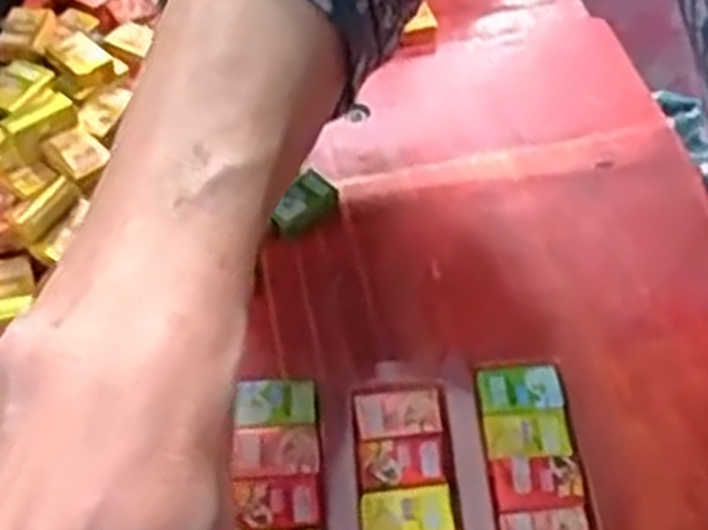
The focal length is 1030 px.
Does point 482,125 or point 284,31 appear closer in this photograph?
point 284,31

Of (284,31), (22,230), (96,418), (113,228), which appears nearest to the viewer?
(96,418)

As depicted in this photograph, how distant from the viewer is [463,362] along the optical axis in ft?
1.07

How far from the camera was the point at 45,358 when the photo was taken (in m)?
0.22

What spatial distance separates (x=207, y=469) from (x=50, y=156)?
20.9 cm

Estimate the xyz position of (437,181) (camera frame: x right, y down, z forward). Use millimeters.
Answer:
(32, -31, 388)

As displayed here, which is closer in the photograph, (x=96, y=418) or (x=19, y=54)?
(x=96, y=418)

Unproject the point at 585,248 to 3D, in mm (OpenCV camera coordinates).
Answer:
(83, -6, 364)

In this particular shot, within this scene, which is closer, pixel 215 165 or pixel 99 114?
pixel 215 165

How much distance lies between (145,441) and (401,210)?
18.9 centimetres

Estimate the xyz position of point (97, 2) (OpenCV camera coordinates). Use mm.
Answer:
(-107, -110, 461)

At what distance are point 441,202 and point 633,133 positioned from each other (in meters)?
0.08

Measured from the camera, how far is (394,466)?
298mm

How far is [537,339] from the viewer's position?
336 millimetres

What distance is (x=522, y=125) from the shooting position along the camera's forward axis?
0.41 metres

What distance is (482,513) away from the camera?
0.941 feet

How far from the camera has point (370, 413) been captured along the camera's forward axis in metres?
0.31

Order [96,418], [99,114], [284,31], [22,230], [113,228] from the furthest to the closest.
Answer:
[99,114] > [22,230] > [284,31] > [113,228] > [96,418]

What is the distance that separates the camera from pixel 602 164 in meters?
0.39

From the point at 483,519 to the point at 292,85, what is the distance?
5.11 inches

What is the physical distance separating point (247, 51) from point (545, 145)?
0.519 feet

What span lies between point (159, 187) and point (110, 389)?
0.180 feet

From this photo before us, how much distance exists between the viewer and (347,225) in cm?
37.4
